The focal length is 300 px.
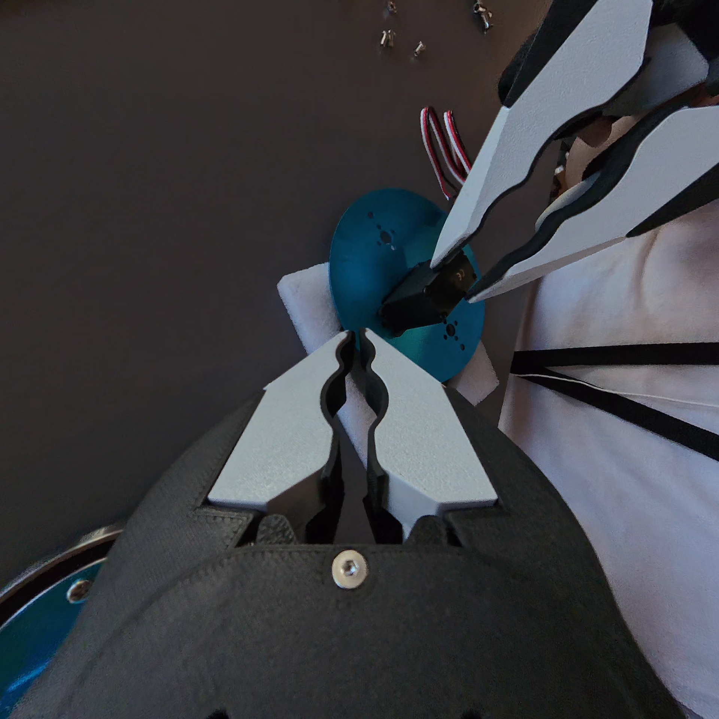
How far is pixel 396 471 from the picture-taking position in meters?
0.070

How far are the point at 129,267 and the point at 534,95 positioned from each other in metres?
0.166

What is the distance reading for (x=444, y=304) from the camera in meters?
0.147

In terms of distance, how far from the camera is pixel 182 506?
0.064m

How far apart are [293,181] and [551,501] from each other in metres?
0.180

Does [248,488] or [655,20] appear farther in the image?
[655,20]

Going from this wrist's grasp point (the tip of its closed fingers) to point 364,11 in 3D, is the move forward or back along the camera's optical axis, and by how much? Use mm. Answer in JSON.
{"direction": "forward", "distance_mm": 57}

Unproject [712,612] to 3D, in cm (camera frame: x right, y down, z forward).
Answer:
(20.5, 14.7, 17.6)

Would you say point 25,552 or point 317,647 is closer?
point 317,647

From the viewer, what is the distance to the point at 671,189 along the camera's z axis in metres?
0.111

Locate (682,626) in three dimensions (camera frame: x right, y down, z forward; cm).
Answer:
(19.5, 16.1, 18.2)

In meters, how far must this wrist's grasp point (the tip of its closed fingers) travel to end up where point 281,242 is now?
0.061

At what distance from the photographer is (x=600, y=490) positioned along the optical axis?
229 mm

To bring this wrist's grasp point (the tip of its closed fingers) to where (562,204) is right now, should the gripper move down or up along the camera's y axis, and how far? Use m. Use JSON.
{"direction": "up", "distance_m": 0.066}

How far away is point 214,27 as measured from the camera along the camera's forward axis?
0.153 metres

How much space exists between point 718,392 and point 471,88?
0.301 metres

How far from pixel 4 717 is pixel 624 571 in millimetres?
307

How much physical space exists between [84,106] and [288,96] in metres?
0.098

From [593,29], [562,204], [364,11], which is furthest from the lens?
[364,11]

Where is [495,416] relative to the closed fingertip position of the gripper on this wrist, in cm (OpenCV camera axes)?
(10.3, 5.7, 7.5)

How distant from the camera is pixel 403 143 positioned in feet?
0.698

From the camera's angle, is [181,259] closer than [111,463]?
No

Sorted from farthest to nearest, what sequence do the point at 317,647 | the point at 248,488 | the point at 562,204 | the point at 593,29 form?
the point at 562,204, the point at 593,29, the point at 248,488, the point at 317,647

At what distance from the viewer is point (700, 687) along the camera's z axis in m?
0.173

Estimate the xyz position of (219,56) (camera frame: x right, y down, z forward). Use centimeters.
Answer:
(-7.1, -15.3, 15.3)

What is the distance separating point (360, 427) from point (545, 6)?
556 mm

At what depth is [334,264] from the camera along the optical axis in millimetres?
155
